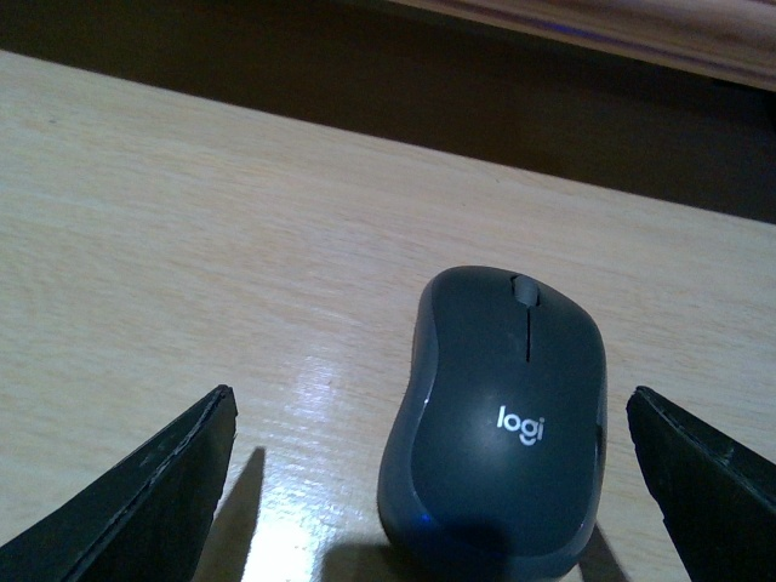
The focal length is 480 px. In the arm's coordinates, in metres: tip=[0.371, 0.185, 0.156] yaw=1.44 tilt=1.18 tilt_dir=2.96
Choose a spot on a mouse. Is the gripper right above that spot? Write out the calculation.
Mouse: pixel (498, 426)
Spot straight below the gripper: (415, 428)
Error right in the image: about 0.017 m
Error up in the image: about 0.000 m
Image right, in the arm's axes = (cos(yaw), sin(yaw)) = (cos(1.44), sin(1.44)) = (0.130, 0.991)
Image up, in the arm's axes = (-sin(yaw), cos(yaw)) = (-0.991, 0.130)
Move = error right * image right + error up * image up = 0.017 * (0.130, 0.991) + 0.000 * (-0.991, 0.130) = (0.002, 0.017) m
New position = tip + move = (0.371, 0.185) + (0.002, 0.017) = (0.373, 0.202) m
Distance to move = sqrt(0.002^2 + 0.017^2) = 0.017 m
Lined up (within 0.02 m)? 0.017 < 0.02, so yes
